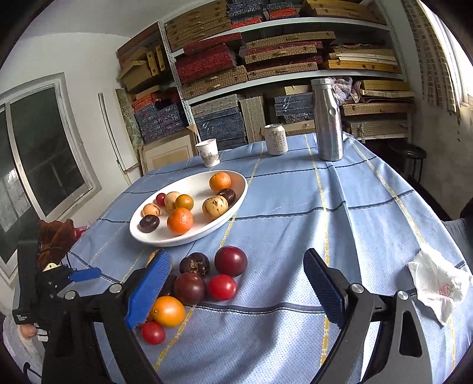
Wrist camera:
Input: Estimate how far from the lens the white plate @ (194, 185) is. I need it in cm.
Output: 45 cm.
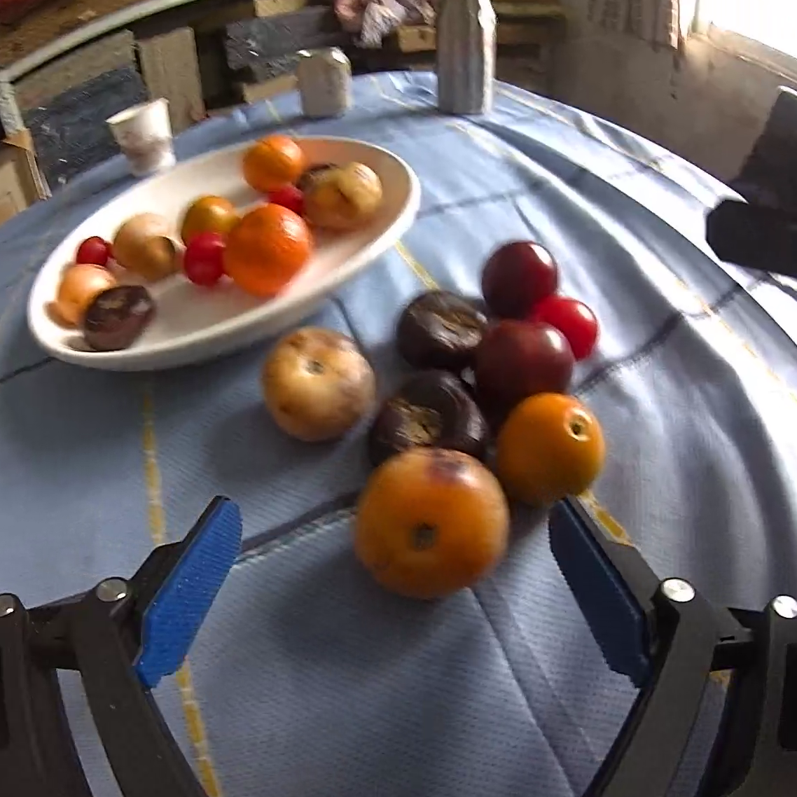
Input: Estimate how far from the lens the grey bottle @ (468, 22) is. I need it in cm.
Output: 35 cm.
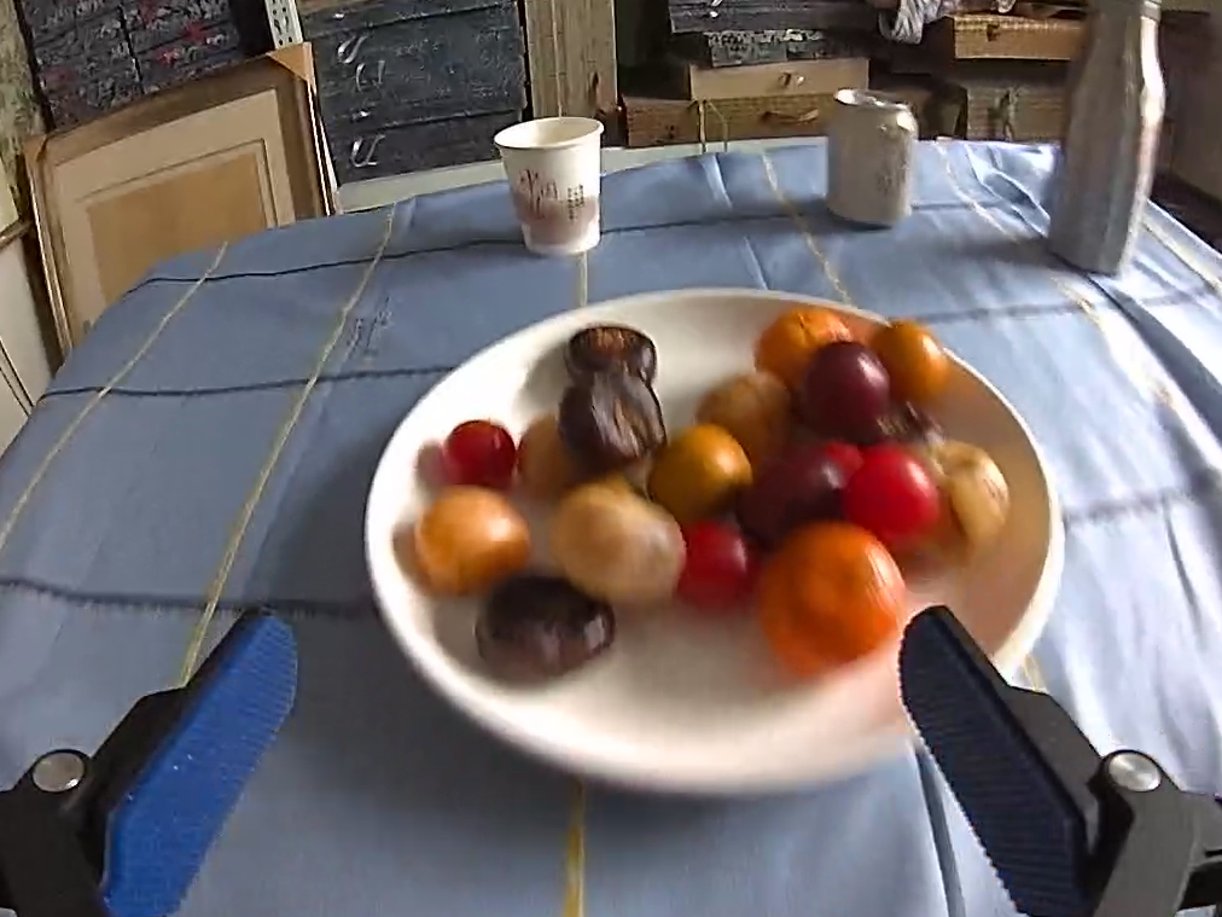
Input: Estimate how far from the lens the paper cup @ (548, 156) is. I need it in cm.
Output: 45 cm.
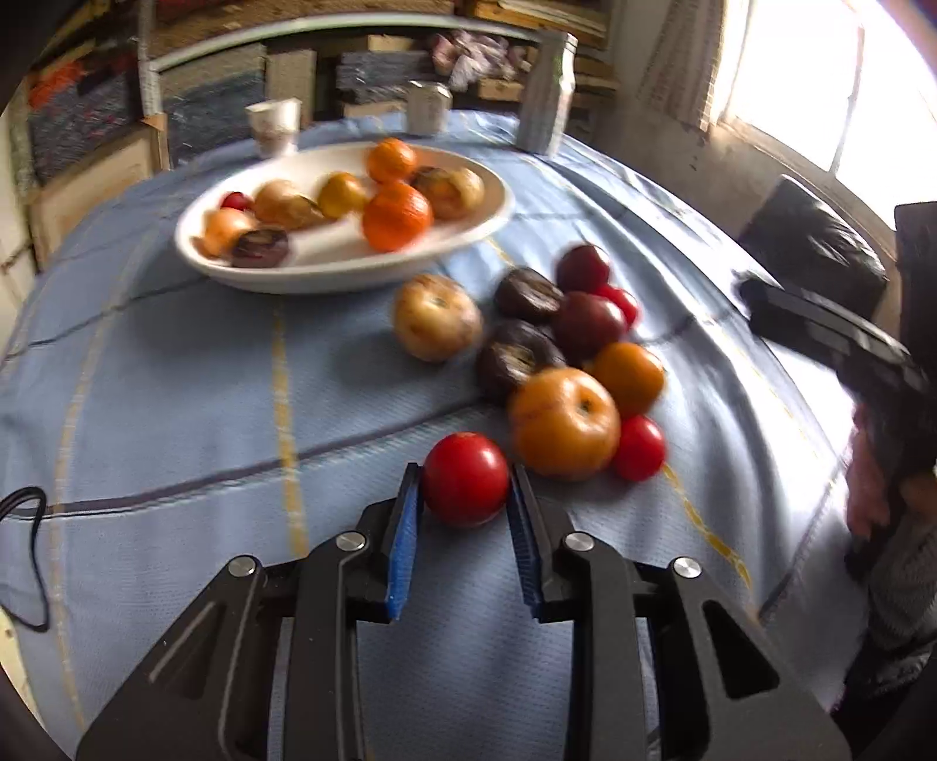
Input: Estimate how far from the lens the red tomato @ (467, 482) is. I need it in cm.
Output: 10 cm.
